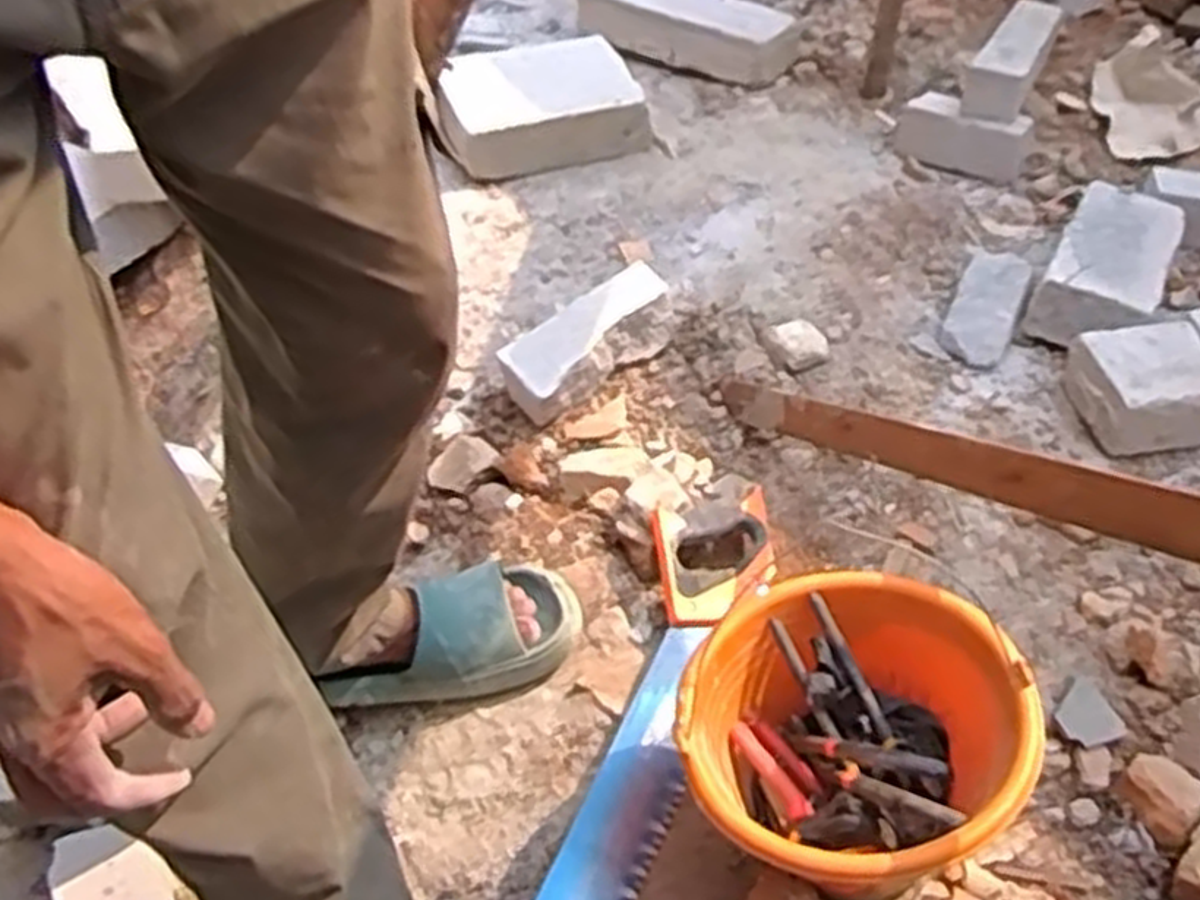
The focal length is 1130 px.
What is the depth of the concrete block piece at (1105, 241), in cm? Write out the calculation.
Opposite edges: (1064, 229), (1171, 266)
Real span ~ 13.5 cm
Span in pixels = sqrt((1171 - 1064)**2 + (266 - 229)**2) = 113 px
Depth = focal length * real span / span in pixels = 1130 * 13.5 / 113 = 135.0 cm
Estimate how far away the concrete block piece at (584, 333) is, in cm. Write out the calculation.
Opposite edges: (509, 394), (668, 293)
Real span ~ 20.9 cm
Span in pixels = sqrt((668 - 509)**2 + (394 - 293)**2) = 188 px
Depth = focal length * real span / span in pixels = 1130 * 20.9 / 188 = 125.6 cm
